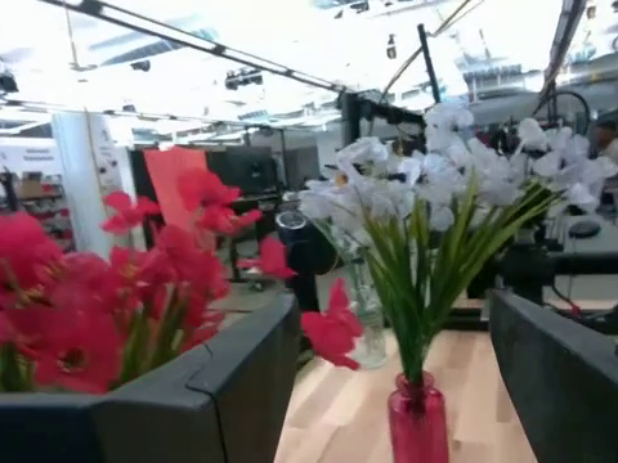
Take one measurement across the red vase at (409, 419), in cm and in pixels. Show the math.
Real size: about 5.0 cm
Edges: (389, 421), (445, 416)
Apparent size = sqrt((445 - 389)^2 + (421 - 416)^2) = 56 px
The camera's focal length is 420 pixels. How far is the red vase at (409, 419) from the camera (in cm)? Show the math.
Distance = focal length * real size / apparent size = 420 * 5.0 / 56 = 37.5 cm
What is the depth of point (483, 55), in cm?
413.3
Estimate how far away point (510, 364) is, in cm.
9.4
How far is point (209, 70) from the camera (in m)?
4.71
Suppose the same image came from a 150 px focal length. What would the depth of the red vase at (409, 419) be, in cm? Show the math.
Distance = focal length * real size / apparent size = 150 * 5.0 / 56 = 13.4 cm
